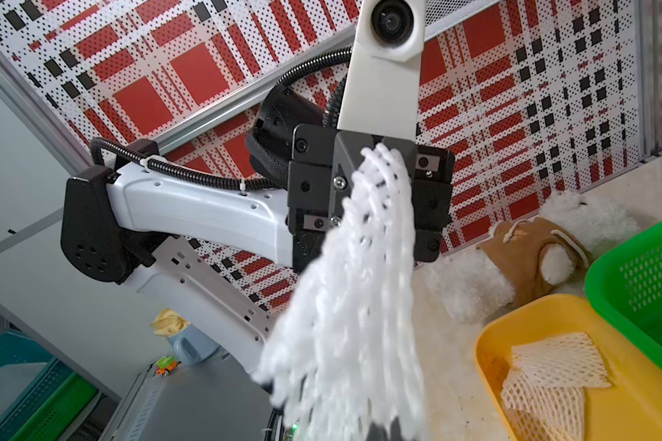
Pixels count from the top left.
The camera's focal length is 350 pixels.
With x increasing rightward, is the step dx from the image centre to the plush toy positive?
yes
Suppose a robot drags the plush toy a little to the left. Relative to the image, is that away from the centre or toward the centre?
toward the centre
